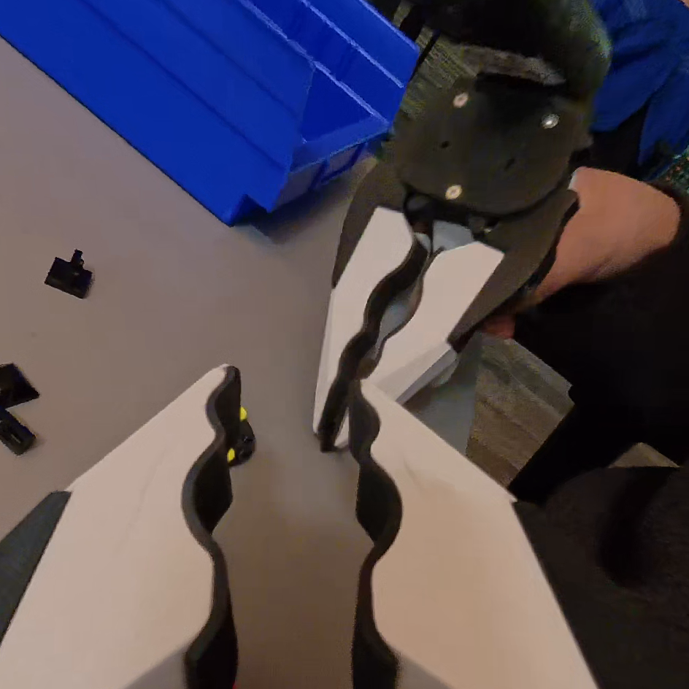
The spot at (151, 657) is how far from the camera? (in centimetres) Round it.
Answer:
~6 cm
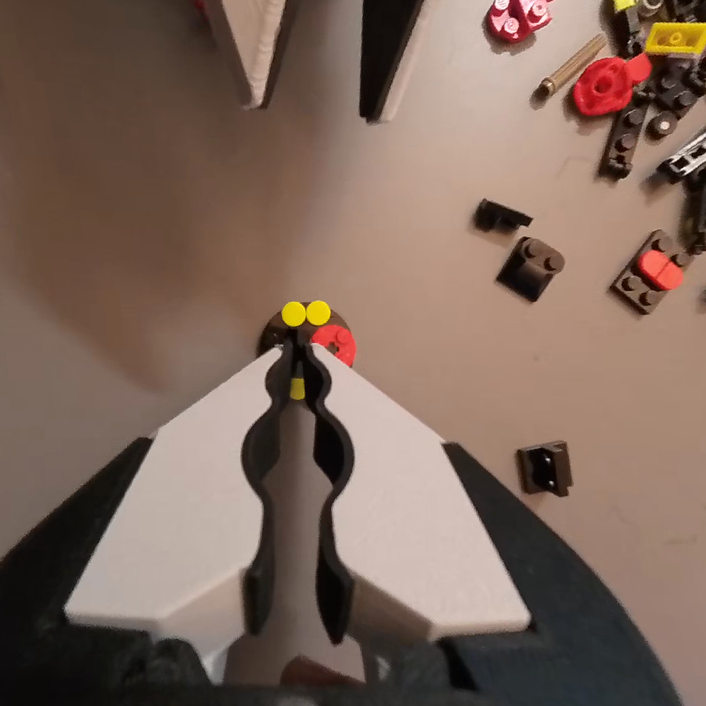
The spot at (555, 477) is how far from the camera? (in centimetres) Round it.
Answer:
~17 cm
